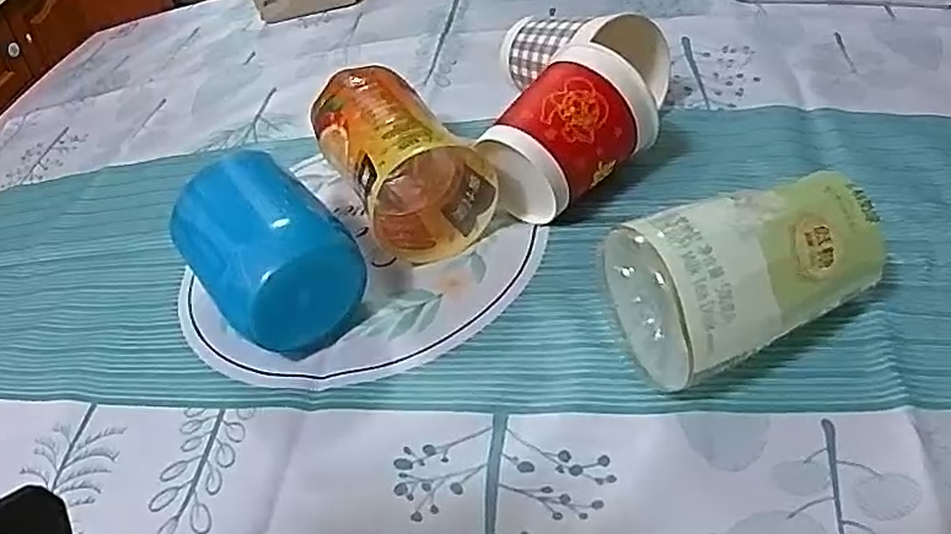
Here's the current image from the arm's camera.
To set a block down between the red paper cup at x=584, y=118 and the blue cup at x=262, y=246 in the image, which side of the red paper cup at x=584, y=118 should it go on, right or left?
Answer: Left.
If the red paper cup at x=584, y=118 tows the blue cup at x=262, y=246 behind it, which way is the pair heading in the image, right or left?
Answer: Right.
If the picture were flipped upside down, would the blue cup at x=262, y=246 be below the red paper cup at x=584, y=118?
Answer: No.
